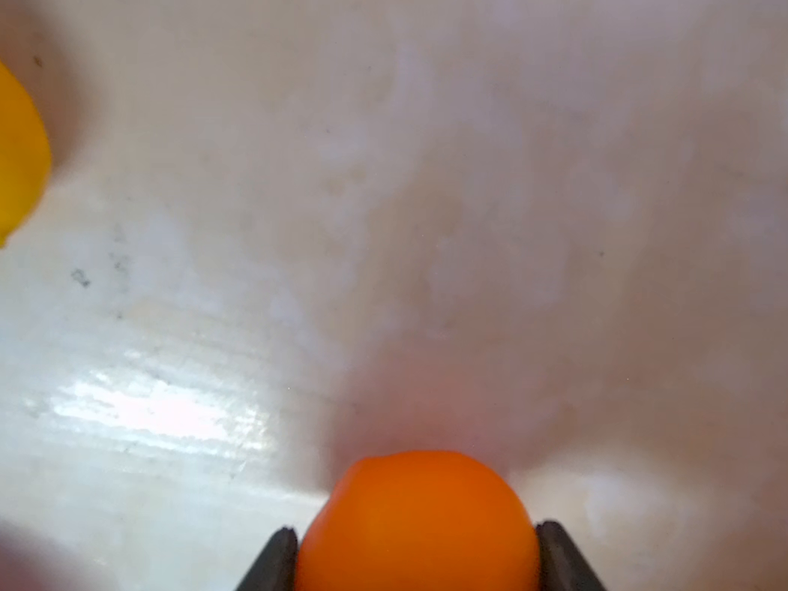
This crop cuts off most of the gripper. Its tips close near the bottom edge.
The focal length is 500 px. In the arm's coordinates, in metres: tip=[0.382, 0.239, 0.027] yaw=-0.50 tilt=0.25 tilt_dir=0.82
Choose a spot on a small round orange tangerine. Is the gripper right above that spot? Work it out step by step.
Small round orange tangerine: pixel (415, 581)
Going straight down, the gripper lands at: (424, 559)
Offset right in the picture ≈ -0.002 m
Offset up in the picture ≈ 0.012 m, after correcting for the viewing angle (in raw pixels, the point is below the landing spot)
Picture right, in the arm's axes = (cos(yaw), sin(yaw)) = (cos(-0.50), sin(-0.50)) = (0.878, -0.479)
Picture up, in the arm's axes = (-sin(yaw), cos(yaw)) = (0.479, 0.878)
Move = offset right · picture right + offset up · picture up = -0.002 · (0.878, -0.479) + 0.012 · (0.479, 0.878) = (0.004, 0.011) m
Goal = tip + move = (0.382, 0.239) + (0.004, 0.011) = (0.386, 0.250) m
Length of the move = √(0.004² + 0.011²) = 0.012 m
Lined up (within 0.02 m)? 0.012 < 0.02, so yes
